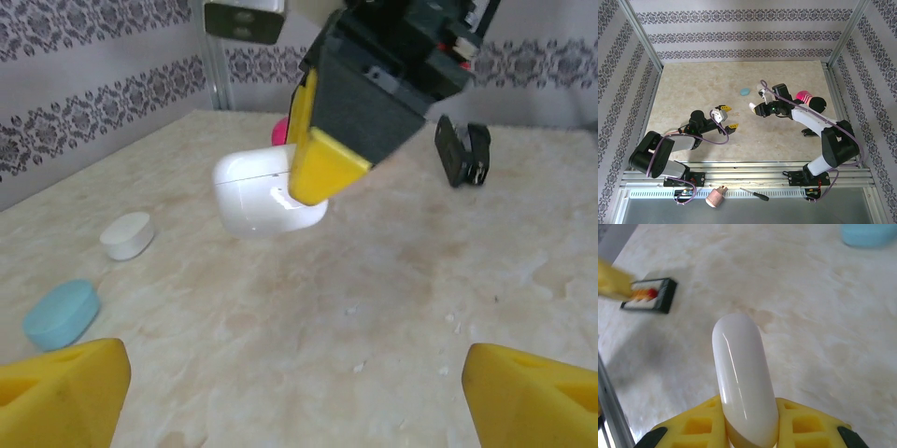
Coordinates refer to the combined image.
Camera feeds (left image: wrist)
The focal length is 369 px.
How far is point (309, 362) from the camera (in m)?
0.25
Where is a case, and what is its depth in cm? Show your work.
Pixel: (257, 192)
Endpoints: (261, 150), (279, 233)
Size in pixels = √((279 - 261)² + (233 - 150)²) = 85 px
Physical size ≈ 4.3 cm
Depth = focal length · physical size / size in pixels = 369 · 4.3 / 85 = 18.7 cm
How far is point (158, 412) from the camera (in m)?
0.23
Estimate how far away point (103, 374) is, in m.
0.08
